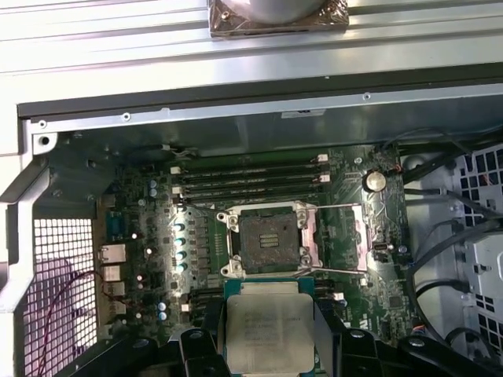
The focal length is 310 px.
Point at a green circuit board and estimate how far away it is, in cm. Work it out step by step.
Position in the image: (170, 202)
Edge pixels: (127, 247), (408, 244)
Size in pixels = √((408 - 127)² + (247 - 244)²) = 281 px
Physical size ≈ 28.3 cm
Distance = focal length × physical size / size in pixels = 310 × 28.3 / 281 = 31.2 cm
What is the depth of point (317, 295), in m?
0.308
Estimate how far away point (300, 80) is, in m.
0.177
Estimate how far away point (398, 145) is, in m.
0.336
